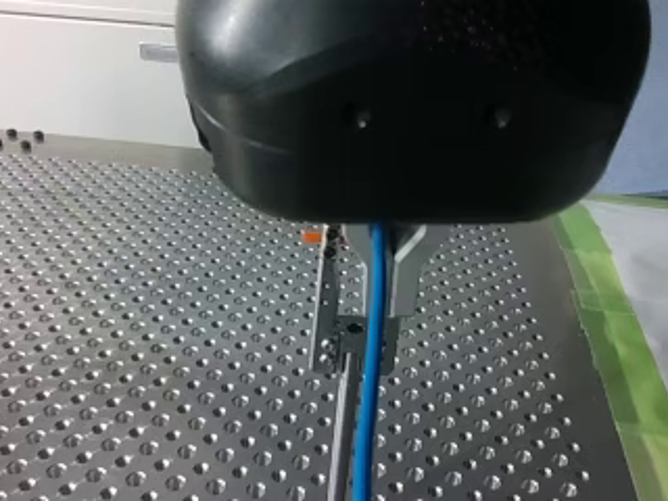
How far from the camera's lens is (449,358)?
1.353 ft

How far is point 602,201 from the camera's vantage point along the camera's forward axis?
0.66 meters

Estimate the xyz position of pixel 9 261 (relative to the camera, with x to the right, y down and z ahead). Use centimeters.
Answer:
(-24.2, 0.9, 47.8)

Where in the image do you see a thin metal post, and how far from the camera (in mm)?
[343,439], 259 mm

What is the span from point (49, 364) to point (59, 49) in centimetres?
88.5

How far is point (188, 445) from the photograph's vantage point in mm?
336

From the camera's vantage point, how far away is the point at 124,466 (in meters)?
0.32

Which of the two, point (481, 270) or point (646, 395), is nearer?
point (646, 395)

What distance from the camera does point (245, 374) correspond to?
1.269ft

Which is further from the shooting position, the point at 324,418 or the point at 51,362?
the point at 51,362

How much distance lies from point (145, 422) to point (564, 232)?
0.41m

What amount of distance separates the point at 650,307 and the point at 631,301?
14mm

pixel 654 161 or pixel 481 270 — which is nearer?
pixel 481 270

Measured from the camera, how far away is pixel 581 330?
44.9 cm

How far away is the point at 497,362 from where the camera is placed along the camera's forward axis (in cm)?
41.6

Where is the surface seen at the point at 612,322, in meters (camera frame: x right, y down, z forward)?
(0.203, 0.053, 0.460)

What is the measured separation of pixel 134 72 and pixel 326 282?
1.02 m

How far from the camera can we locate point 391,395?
378 millimetres
